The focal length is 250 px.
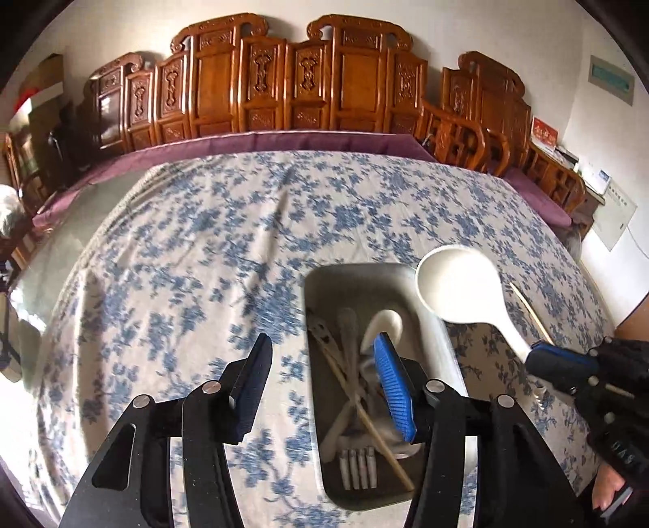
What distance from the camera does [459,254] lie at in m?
0.136

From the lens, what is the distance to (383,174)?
19.86 inches

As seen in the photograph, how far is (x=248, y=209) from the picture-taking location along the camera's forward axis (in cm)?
38.5

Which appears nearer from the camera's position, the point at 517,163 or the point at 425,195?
the point at 425,195

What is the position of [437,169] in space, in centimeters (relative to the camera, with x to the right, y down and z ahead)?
(29.9, -28.2, 56.7)

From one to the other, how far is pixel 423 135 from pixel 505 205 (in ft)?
2.412

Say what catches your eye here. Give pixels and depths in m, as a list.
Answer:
- large white spoon [458,288]: 0.146 m
- grey tray [438,341]: 0.205 m
- fork [359,463]: 0.160 m

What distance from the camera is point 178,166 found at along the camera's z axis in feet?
1.649

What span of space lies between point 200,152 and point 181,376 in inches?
37.66

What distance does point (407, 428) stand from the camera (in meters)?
0.070

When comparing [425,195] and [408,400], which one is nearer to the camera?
[408,400]

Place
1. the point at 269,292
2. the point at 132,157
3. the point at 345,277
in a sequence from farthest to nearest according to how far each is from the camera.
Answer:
the point at 132,157 > the point at 269,292 > the point at 345,277

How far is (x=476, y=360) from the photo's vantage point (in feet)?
0.767

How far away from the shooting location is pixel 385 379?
0.101 m

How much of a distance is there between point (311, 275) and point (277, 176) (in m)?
0.314

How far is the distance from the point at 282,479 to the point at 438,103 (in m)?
1.533

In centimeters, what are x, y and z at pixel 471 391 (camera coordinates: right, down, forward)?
(15.5, 12.1, 21.0)

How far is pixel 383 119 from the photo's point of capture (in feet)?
3.407
